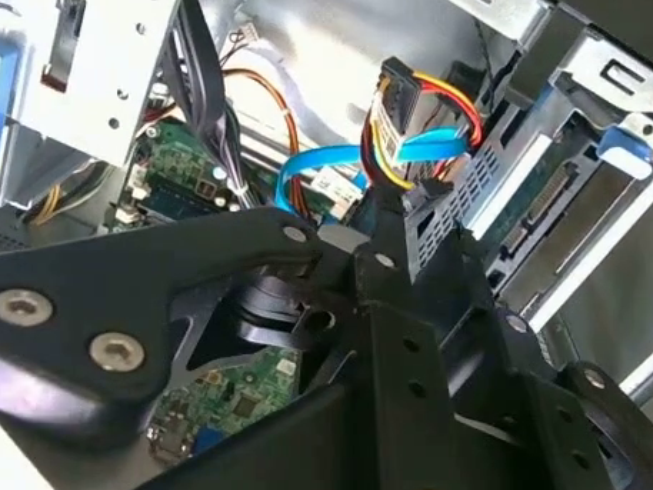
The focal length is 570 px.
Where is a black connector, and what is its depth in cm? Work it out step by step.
Pixel: (403, 89)
Edges: (383, 96), (419, 96)
Size in the image = 419 − 383 = 36 px
Real size ≈ 1.2 cm
Depth = focal length × real size / size in the image = 570 × 1.2 / 36 = 19.0 cm
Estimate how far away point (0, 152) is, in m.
0.177
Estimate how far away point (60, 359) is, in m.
0.063
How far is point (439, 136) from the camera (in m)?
0.242
